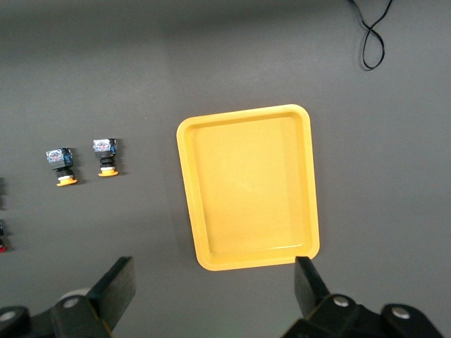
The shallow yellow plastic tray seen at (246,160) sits 22.8 inches from the camera.
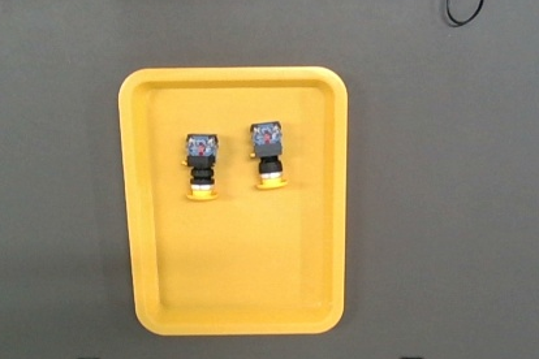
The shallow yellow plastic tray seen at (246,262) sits 25.9 inches from the camera.
